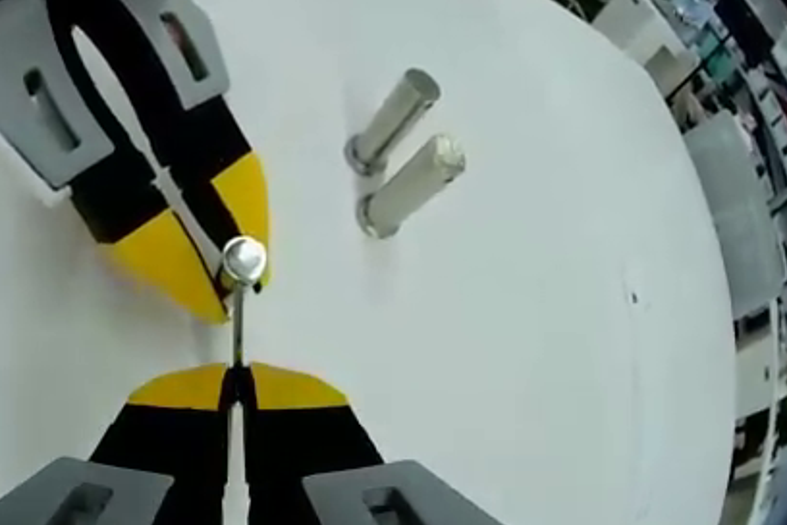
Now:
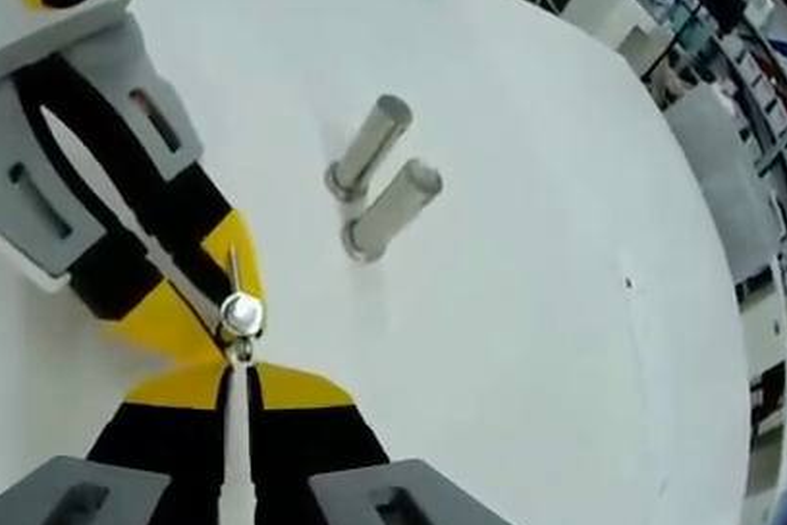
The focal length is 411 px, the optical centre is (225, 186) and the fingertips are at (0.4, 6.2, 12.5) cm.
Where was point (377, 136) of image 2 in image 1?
[401, 109]
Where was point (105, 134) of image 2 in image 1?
[129, 52]
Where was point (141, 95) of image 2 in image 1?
[173, 20]
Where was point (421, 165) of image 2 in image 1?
[446, 141]
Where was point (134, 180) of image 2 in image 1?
[152, 103]
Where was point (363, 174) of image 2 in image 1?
[384, 149]
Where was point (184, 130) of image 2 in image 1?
[212, 60]
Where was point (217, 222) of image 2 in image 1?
[231, 161]
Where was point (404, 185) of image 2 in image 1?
[425, 162]
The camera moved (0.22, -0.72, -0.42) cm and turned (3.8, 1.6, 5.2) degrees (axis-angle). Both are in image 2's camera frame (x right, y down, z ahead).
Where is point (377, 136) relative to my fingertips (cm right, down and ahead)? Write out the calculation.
Same point in image 1: (401, 109)
Lens distortion: too large to triangulate
Estimated depth ≈ 18.6 cm
Right of the camera ≈ 7.3 cm
Down from the camera ≈ -2.4 cm
From the fingertips = (right, down, depth) - fingertips = (7.3, -2.4, 18.6) - (0.4, 6.2, 12.5) = (6.9, -8.6, 6.1) cm
If I closed now, would that point be between the fingertips? no
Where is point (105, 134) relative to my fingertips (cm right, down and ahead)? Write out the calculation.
Same point in image 1: (129, 52)
Lens distortion: too large to triangulate
Estimated depth ≈ 13.7 cm
Right of the camera ≈ -4.2 cm
Down from the camera ≈ -1.8 cm
From the fingertips = (right, down, depth) - fingertips = (-4.2, -1.8, 13.7) - (0.4, 6.2, 12.5) = (-4.6, -8.0, 1.2) cm
If I closed now, would that point be between the fingertips? no
